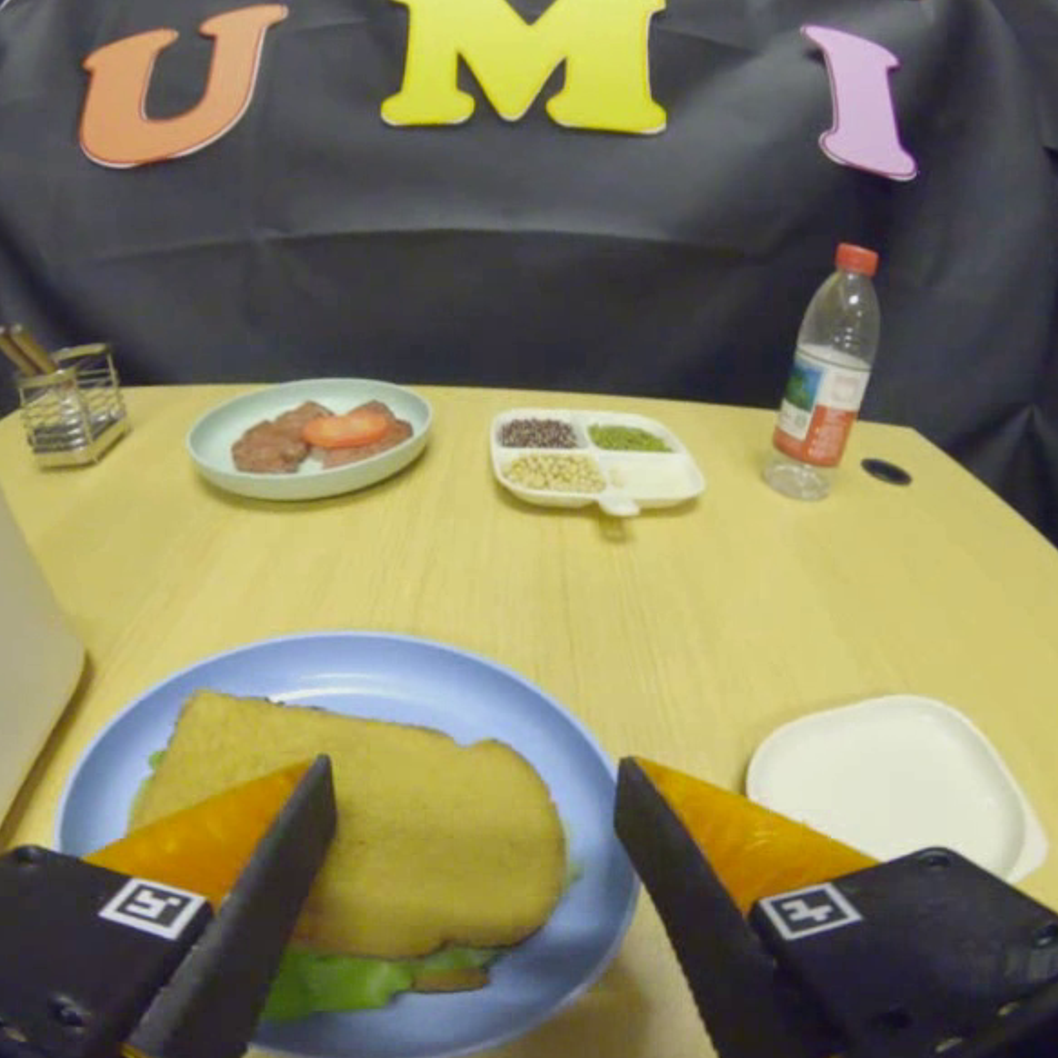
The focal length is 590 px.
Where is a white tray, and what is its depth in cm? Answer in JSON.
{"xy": [656, 480], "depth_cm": 42.5}
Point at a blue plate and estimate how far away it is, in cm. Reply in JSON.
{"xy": [389, 679], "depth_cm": 23.8}
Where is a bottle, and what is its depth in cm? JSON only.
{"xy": [841, 316], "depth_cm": 35.3}
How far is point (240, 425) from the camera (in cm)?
49.0
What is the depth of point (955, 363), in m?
0.674
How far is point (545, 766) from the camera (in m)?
0.197
